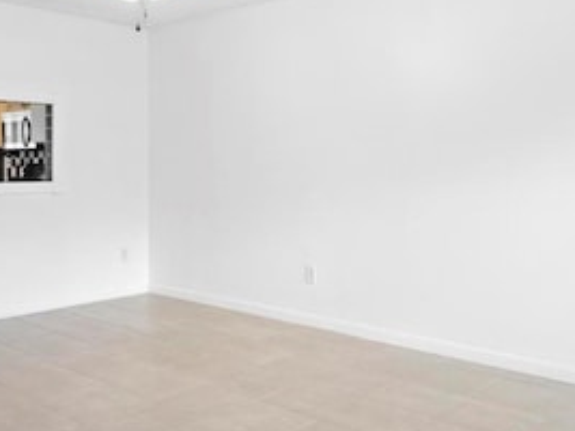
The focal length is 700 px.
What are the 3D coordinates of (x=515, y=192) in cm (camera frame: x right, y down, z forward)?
(134, -14, 415)

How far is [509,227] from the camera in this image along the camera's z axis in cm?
419

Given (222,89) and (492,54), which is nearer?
(492,54)

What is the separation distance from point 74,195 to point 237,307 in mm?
1704

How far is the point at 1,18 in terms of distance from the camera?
5.33 meters

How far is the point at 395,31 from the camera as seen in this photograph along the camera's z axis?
4.62 metres

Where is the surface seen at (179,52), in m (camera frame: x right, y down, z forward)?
(-0.95, -1.44, 6.07)

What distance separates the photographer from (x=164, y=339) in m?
4.88

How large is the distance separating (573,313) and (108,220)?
3919 millimetres

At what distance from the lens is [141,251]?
646 cm

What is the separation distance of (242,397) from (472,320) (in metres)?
1.57

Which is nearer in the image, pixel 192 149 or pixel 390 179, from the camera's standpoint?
pixel 390 179

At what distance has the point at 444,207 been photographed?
4.47m

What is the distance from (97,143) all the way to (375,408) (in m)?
3.62

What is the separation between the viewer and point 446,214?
447 centimetres

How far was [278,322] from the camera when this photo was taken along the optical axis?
5407 mm

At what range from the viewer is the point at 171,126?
20.4 feet

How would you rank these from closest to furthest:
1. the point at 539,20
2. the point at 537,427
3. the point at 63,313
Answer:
the point at 537,427
the point at 539,20
the point at 63,313

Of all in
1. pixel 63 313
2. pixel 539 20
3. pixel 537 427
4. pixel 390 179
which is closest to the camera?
pixel 537 427

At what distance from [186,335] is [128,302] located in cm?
126

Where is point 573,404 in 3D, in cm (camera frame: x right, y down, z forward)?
(146, 96, 364)

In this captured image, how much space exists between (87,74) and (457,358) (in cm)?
381

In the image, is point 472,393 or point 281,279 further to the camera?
point 281,279
